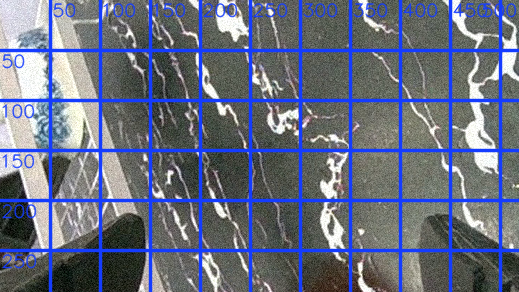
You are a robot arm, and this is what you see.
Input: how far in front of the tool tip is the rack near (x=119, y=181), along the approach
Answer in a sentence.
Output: In the gripper's forward direction, the gap from the tips to the rack near (x=119, y=181) measures 6.5 inches.
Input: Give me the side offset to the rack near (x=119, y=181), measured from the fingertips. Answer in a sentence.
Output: To line the gripper up with the rack near (x=119, y=181), it needs to move 5.1 inches left.
